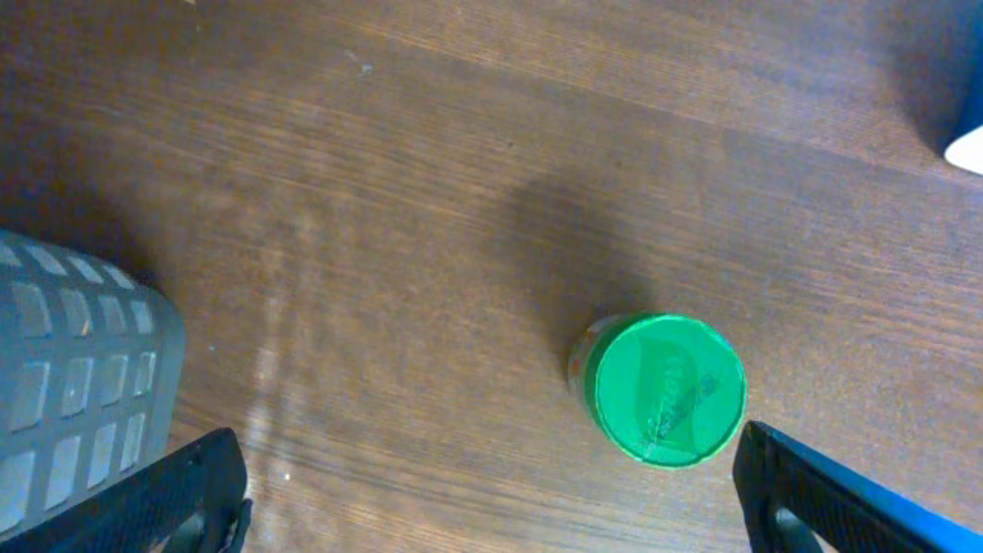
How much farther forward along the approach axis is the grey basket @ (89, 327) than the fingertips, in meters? About 0.109 meters.
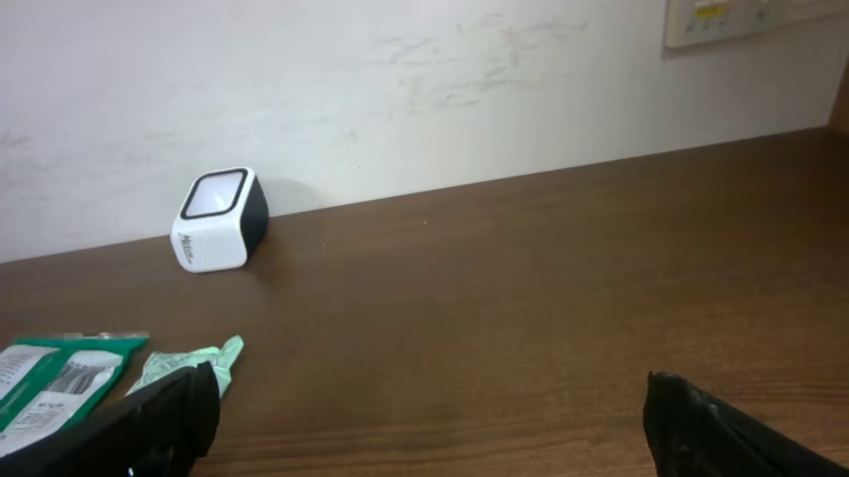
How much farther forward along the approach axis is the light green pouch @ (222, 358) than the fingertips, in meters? About 0.224 meters.
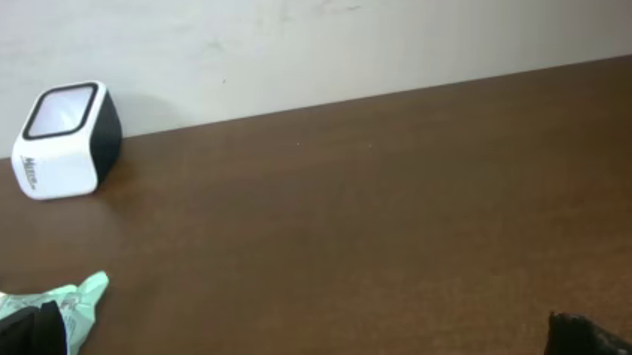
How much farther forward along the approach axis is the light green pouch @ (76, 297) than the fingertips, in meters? About 0.209 meters.
